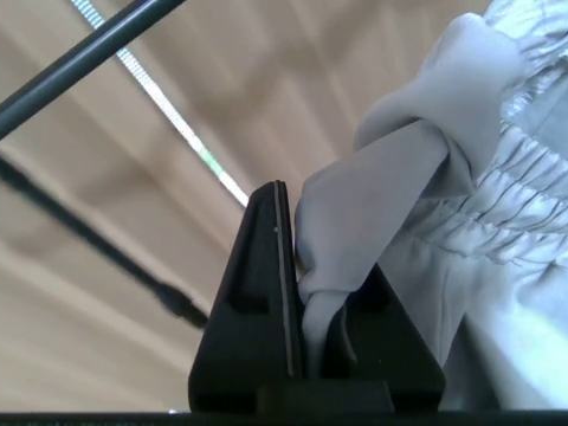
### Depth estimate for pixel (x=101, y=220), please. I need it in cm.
about 61.3cm

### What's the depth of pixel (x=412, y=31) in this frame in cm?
about 61.1cm

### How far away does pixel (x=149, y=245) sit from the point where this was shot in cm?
about 67.7cm

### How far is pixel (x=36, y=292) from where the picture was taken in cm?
about 65.2cm

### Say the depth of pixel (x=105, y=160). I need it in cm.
about 55.3cm

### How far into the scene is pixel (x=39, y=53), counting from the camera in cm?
about 44.3cm

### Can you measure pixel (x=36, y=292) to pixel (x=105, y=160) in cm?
about 29.7cm

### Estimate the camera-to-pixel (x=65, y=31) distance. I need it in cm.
about 43.7cm

